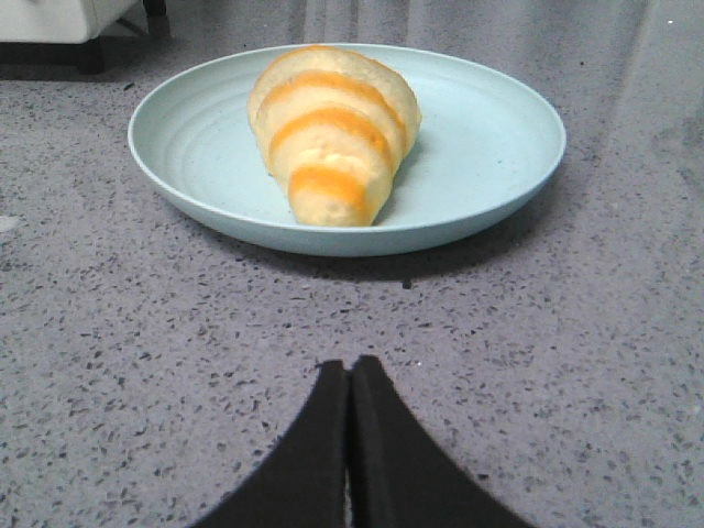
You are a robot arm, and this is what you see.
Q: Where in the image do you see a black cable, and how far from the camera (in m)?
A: not found
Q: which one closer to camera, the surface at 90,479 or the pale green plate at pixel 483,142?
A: the surface at 90,479
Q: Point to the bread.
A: 330,131
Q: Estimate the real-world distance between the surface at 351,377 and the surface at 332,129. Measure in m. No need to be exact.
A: about 0.14 metres
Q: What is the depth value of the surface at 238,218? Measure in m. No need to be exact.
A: about 0.19 metres
